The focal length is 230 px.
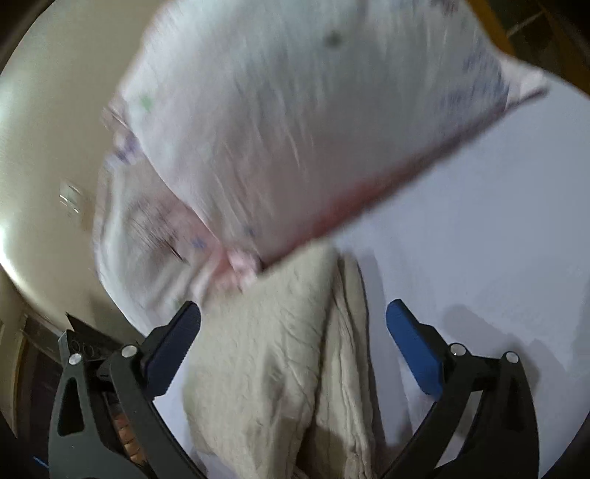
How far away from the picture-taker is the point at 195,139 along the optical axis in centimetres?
18.5

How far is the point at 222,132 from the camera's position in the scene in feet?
0.55

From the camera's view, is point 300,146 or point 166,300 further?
point 166,300

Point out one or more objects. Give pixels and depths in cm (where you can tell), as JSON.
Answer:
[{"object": "white bed sheet", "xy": [479, 228], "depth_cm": 11.9}, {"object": "cream cable-knit sweater", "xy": [280, 354]}, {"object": "switch", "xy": [70, 195]}, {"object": "large pale pink floral pillow", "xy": [313, 122], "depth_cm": 13.2}]

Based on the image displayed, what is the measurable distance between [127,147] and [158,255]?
20.0 cm

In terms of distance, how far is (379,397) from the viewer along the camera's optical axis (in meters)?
0.12

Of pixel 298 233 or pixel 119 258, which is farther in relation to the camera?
pixel 119 258

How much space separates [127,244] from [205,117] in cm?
27.7

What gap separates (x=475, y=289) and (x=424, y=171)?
0.392 ft

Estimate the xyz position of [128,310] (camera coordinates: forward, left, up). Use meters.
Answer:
(0.408, 0.376, -0.158)

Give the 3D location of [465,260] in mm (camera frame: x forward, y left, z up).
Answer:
(121, -120, -12)

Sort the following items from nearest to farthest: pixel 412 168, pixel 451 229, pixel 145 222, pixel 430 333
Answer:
pixel 430 333 < pixel 451 229 < pixel 412 168 < pixel 145 222

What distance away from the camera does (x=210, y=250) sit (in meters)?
0.31

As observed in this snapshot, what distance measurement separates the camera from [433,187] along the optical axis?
6.48 inches

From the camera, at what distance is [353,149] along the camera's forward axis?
148 millimetres

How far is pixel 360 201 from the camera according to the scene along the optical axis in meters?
0.20

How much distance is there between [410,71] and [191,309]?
182mm

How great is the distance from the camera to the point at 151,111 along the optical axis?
190 mm
